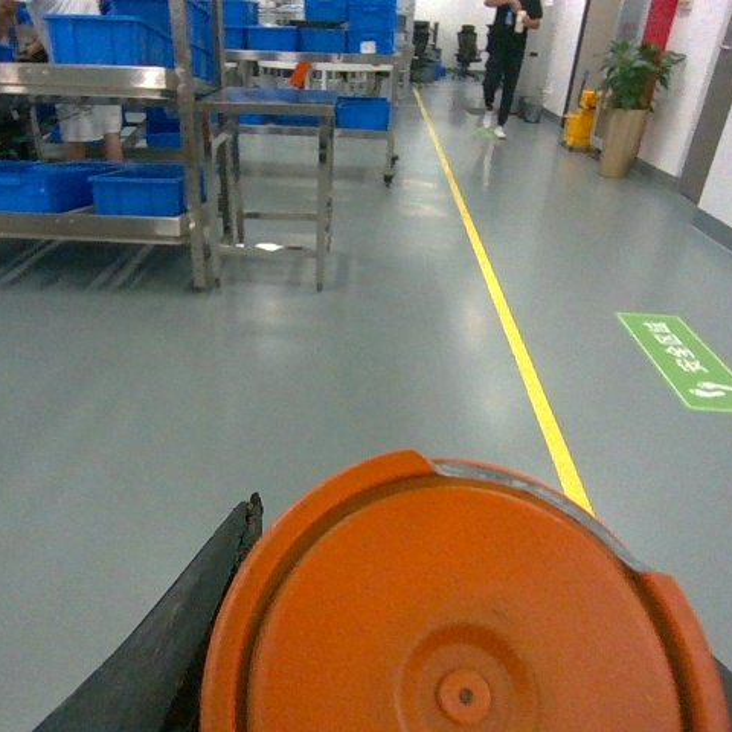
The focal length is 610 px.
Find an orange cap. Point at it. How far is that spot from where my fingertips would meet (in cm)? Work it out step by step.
Where the fingertips would meet: pixel (378, 518), depth ≈ 10.1 cm
Orange cap: pixel (449, 610), depth ≈ 6.8 cm
Ahead = object depth − fingertip depth = 6.8 − 10.1 = -3.3 cm
Right of the fingertips ≈ 0.5 cm
Down from the fingertips ≈ 0.3 cm
Total distance = √(ahead² + right² + down²) = √((-3.3)² + 0.5² + 0.3²) = 3.4 cm
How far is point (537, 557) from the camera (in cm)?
6.5
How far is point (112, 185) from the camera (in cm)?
246.2
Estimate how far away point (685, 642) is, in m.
0.065
